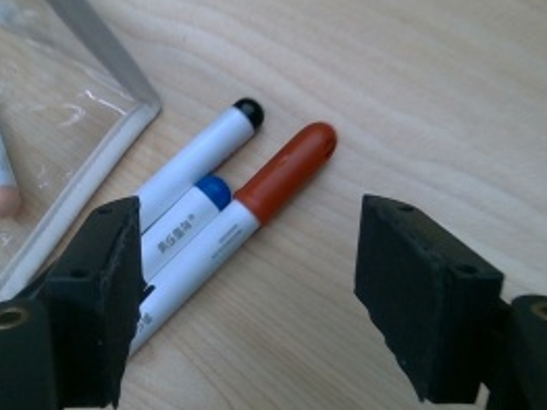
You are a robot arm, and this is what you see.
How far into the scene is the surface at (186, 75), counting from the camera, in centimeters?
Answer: Somewhere near 20 cm.
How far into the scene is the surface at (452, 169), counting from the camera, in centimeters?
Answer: Somewhere near 19 cm.
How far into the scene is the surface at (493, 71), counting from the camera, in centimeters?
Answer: Somewhere near 20 cm.
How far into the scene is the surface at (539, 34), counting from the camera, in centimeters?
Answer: Somewhere near 21 cm.
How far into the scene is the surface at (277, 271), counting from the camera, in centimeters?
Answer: Somewhere near 18 cm.
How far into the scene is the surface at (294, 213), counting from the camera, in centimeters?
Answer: Somewhere near 18 cm.
